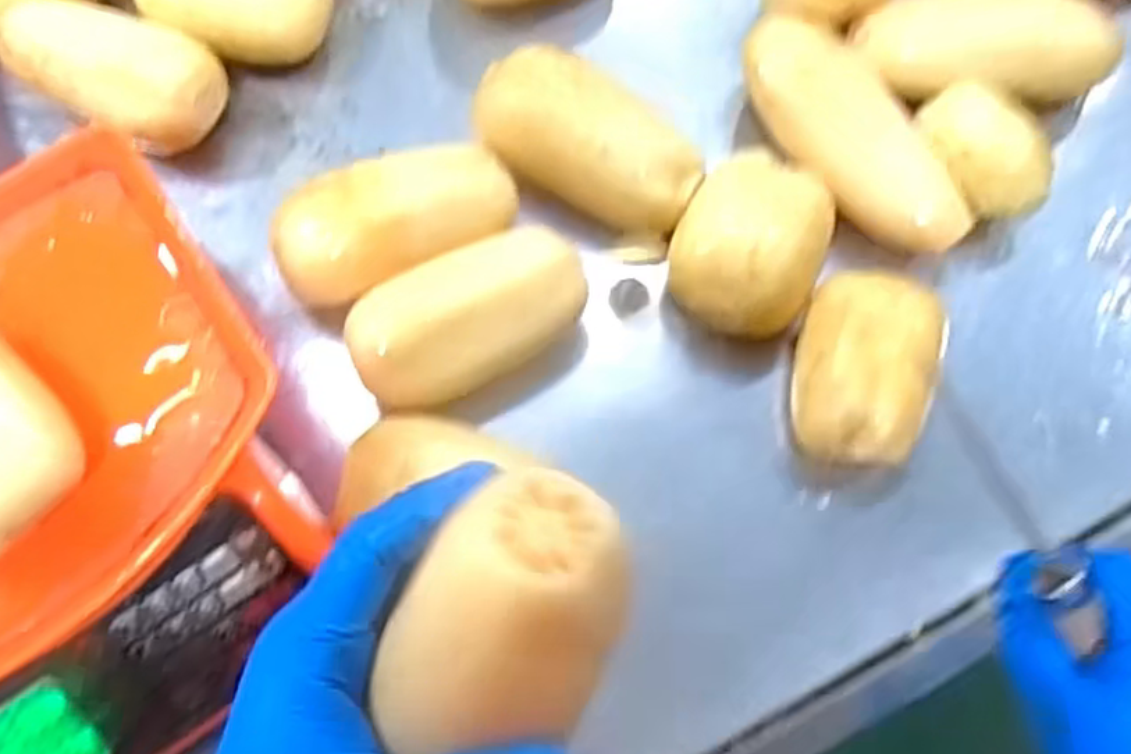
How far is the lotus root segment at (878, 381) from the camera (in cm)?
53.5
